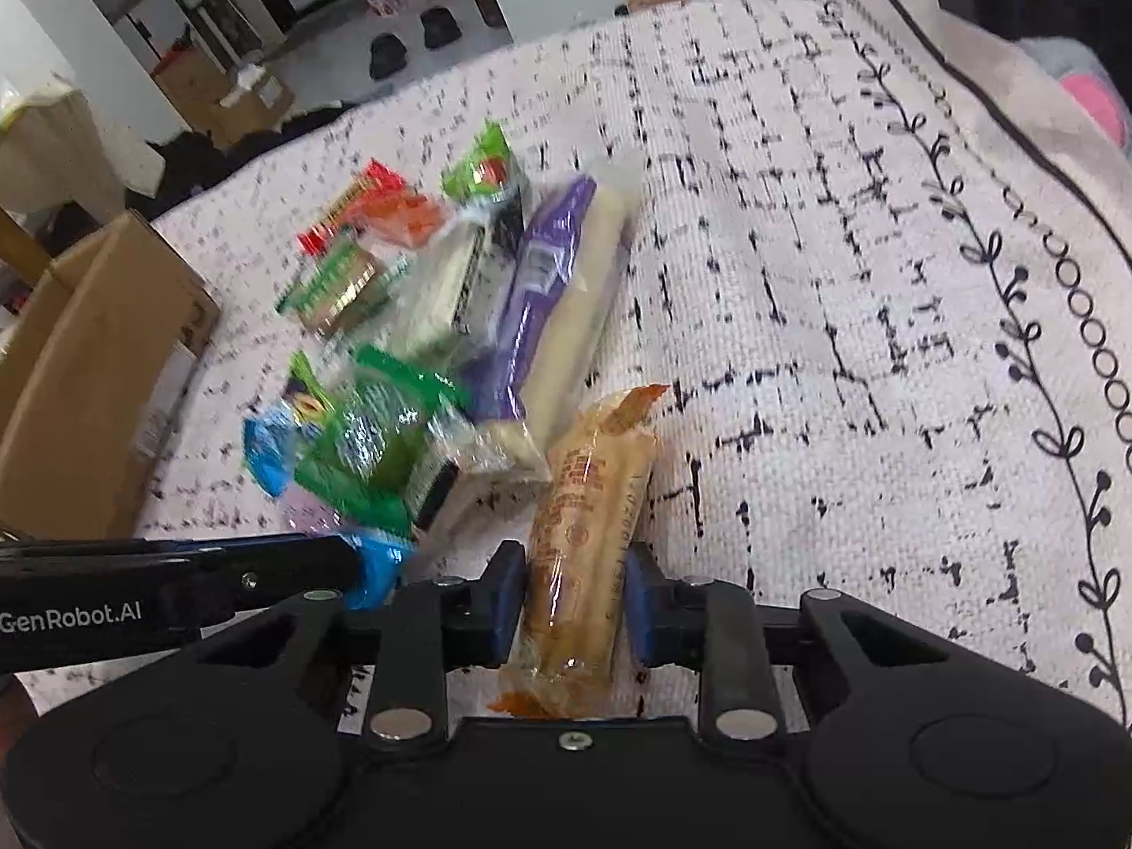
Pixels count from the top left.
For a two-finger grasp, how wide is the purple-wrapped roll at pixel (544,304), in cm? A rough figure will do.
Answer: Somewhere near 3 cm.
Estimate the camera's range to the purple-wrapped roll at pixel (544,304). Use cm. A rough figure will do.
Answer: About 20 cm.
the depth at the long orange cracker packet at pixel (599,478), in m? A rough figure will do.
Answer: Around 0.14 m.
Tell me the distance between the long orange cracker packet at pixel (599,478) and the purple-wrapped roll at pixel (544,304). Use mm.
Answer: Close to 82 mm.
